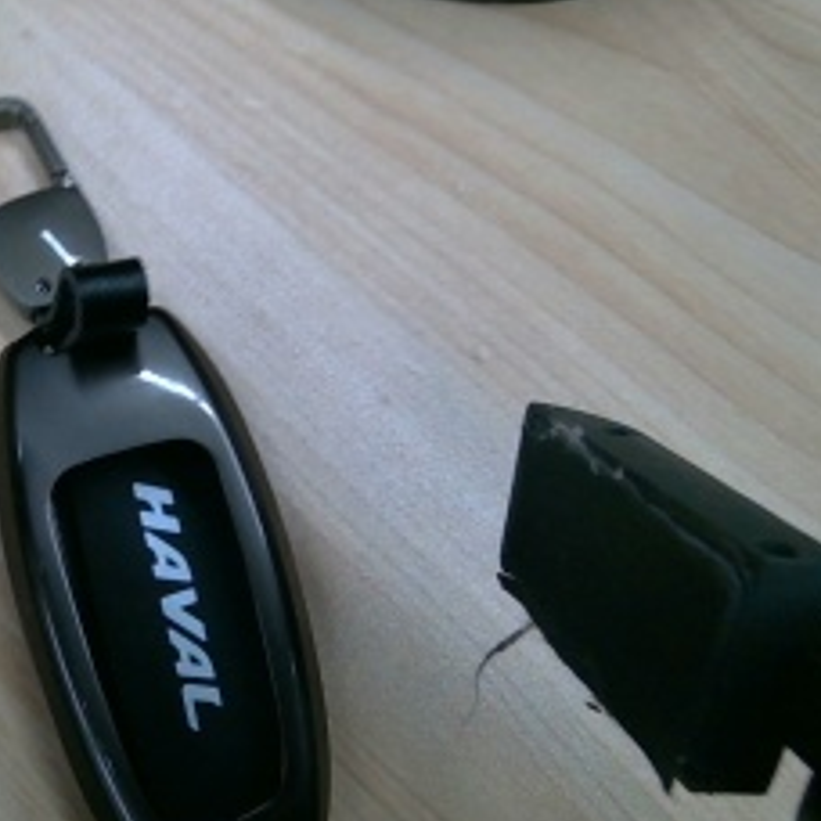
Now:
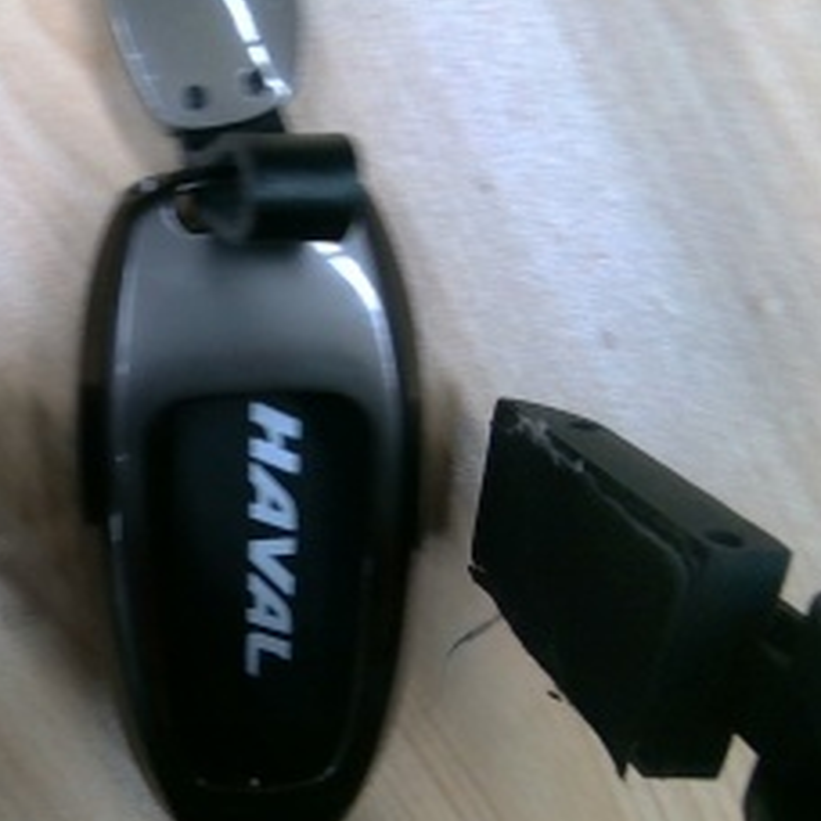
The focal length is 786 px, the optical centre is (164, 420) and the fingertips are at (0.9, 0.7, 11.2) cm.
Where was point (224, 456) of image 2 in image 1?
[121, 526]
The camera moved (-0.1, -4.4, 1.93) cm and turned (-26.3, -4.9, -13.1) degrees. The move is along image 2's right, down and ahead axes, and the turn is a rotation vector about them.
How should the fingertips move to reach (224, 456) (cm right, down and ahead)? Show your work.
In image 1: (121, 526)
Lens distortion: small
With the camera's turn undone = (121, 526) rotated by (26.3, 4.9, 13.1) degrees = (208, 153)
Parallax in y = 153 - 456 = -303 px
Pixels from centre = 153 - 420 = -267 px
Depth = (focal length * move down - pixels from centre * move ahead) / parallax = (786 * (-4.4) - (-267) * 1.93) / (-303) = (-3458.4 - (-515.31)) / (-303) = -2943.09 / (-303) = 9.7 cm
Right of the camera = (x - centre x) * depth / focal length = (224 - 164) * 9.7 / 786 = 0.7 cm
Down from the camera = (y - centre y) * depth / focal length = (456 - 420) * 9.7 / 786 = 0.4 cm
From the fingertips = (right, down, depth) - fingertips = (0.7, 0.4, 9.7) - (0.9, 0.7, 11.2) = (-0.2, -0.3, -1.5) cm
Would closing now pinch that exact spot? yes
